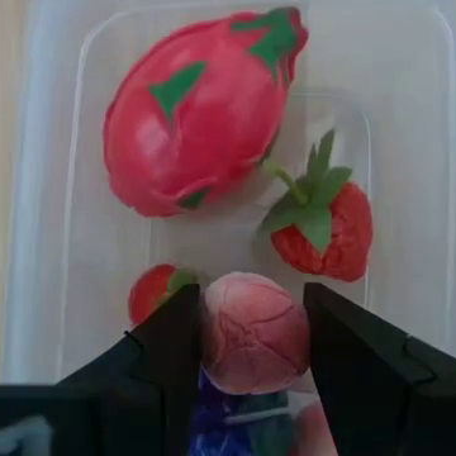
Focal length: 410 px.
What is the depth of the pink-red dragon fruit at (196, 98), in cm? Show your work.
Actual span ~ 4.5 cm
Opposite edges: (136, 64), (271, 141)
Span in the image = sqrt((271 - 136)**2 + (141 - 64)**2) = 155 px
Depth = focal length * actual span / span in the image = 410 * 4.5 / 155 = 11.9 cm
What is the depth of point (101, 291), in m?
0.160
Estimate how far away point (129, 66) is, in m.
0.164
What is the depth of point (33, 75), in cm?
17.1
